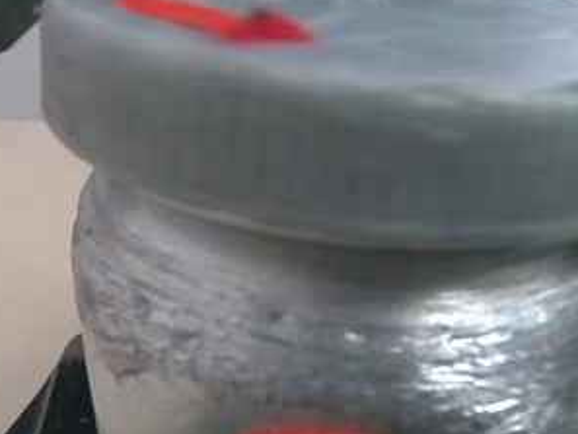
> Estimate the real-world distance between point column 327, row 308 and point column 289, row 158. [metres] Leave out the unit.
0.011
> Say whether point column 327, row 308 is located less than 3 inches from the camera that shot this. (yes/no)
Yes.
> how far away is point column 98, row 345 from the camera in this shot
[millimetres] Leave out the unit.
59
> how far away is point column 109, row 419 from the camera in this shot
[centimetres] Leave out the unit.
5.9
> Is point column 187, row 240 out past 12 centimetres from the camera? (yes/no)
No.
